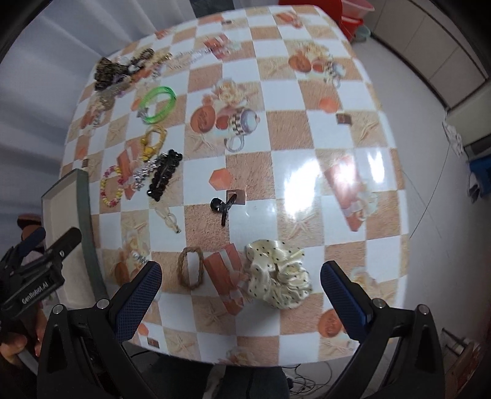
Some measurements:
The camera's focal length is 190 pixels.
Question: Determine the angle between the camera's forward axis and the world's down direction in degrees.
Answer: 10 deg.

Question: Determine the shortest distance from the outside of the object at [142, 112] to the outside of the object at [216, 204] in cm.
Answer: 17.6 cm.

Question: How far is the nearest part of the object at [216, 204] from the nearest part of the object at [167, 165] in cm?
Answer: 7.4 cm.

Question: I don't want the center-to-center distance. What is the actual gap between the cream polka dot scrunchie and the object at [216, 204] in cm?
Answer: 4.5 cm.

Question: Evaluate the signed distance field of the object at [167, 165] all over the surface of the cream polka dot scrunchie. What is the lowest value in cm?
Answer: 14.8 cm.

